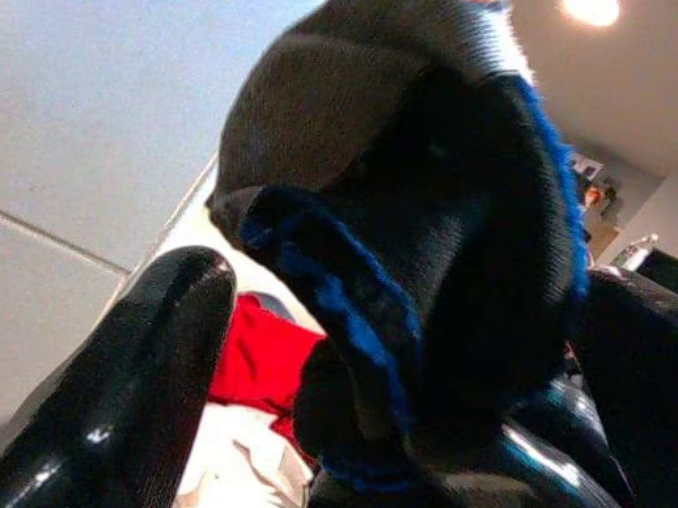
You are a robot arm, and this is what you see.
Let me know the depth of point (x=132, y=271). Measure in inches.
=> Looks like 10.9 inches.
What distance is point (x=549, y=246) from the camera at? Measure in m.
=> Its depth is about 0.076 metres.
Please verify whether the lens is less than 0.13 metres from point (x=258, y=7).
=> Nope
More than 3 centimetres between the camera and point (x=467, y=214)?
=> Yep
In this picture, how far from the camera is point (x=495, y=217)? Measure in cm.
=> About 7.9 centimetres.
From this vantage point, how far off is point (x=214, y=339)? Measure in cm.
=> I'd say 9.1 centimetres.
